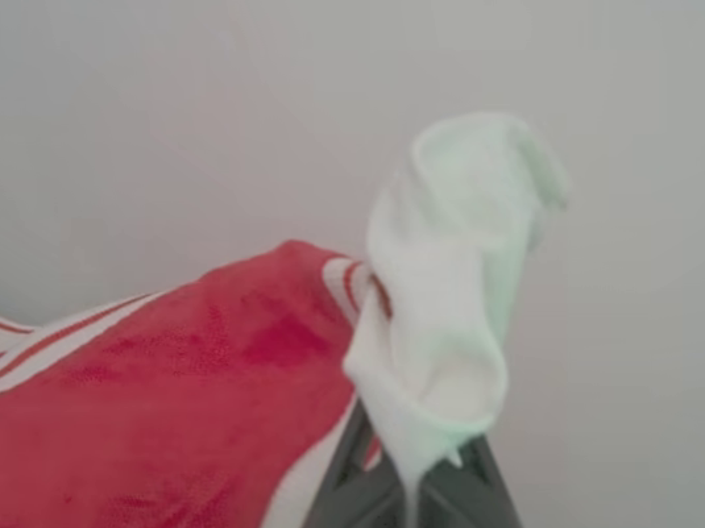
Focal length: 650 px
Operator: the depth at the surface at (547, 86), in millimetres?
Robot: Roughly 278 mm
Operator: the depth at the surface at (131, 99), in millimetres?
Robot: Roughly 369 mm
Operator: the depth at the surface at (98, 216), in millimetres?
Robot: Roughly 418 mm
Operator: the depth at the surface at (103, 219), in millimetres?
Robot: Roughly 417 mm
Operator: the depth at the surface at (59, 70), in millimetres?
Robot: Roughly 380 mm
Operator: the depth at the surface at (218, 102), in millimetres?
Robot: Roughly 348 mm
